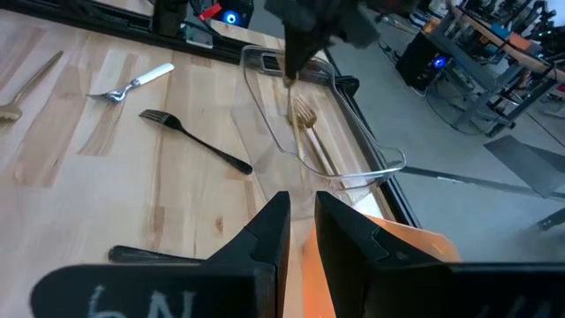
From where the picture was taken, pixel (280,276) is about 6.0 centimetres away.
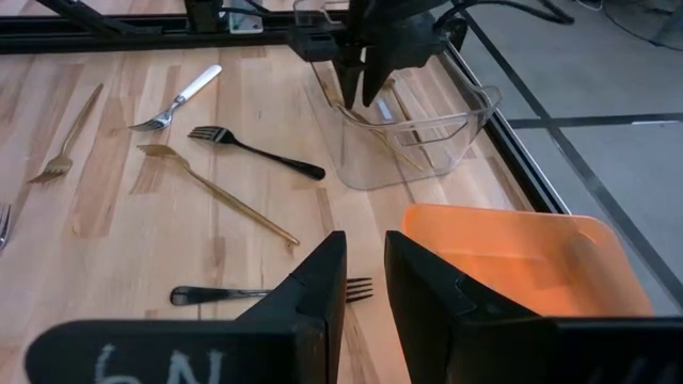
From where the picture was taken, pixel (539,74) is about 208.8 centimetres away.
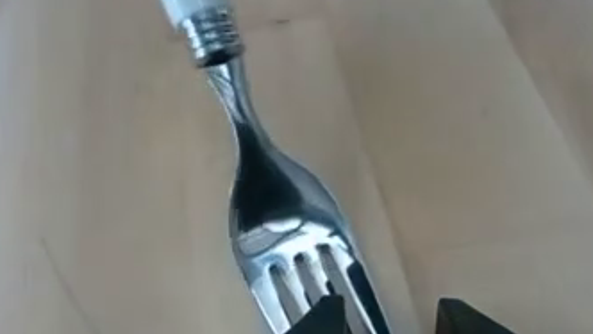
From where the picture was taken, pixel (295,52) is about 15.4 centimetres away.
